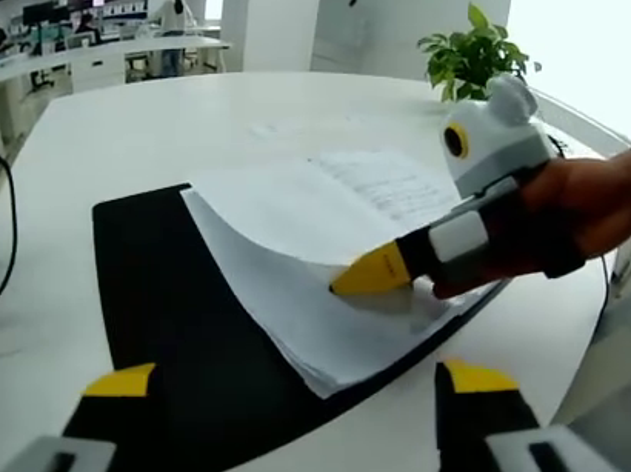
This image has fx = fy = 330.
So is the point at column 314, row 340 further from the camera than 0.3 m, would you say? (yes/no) No.
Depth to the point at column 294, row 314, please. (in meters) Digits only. 0.25
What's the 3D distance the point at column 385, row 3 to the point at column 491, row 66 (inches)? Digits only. 97
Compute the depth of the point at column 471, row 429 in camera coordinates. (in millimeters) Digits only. 68
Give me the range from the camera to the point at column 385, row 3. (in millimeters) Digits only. 2511
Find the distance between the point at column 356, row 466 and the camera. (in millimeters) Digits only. 163
